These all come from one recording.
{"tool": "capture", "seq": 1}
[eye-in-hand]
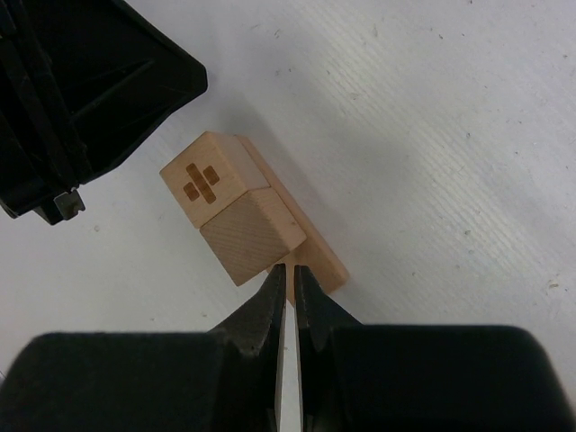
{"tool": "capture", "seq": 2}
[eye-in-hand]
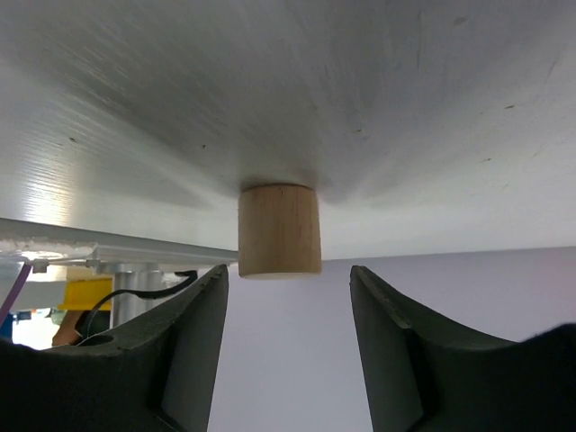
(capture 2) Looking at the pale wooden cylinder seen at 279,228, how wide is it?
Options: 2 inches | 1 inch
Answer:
1 inch
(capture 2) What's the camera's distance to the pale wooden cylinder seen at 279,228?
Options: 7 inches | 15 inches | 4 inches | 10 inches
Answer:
4 inches
